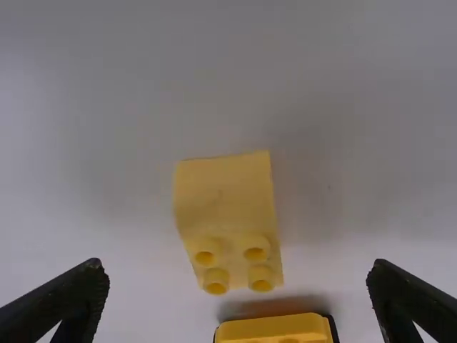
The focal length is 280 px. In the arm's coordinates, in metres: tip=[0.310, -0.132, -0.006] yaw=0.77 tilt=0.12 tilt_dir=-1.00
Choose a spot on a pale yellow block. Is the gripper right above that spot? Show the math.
Pale yellow block: pixel (225, 203)
Spot straight below the gripper: (236, 266)
Offset right in the image ≈ -0.003 m
Offset up in the image ≈ 0.027 m
Image right, in the arm's axes = (cos(yaw), sin(yaw)) = (cos(0.77), sin(0.77)) = (0.718, 0.696)
Image up, in the arm's axes = (-sin(yaw), cos(yaw)) = (-0.696, 0.718)
Move = offset right × image right + offset up × image up = -0.003 × (0.718, 0.696) + 0.027 × (-0.696, 0.718) = (-0.021, 0.017) m
Target = tip + move = (0.310, -0.132) + (-0.021, 0.017) = (0.289, -0.115) m
Distance to move = √((-0.021)² + 0.017²) = 0.027 m
Lined up (within 0.02 m)? 0.027 ≥ 0.02, so no
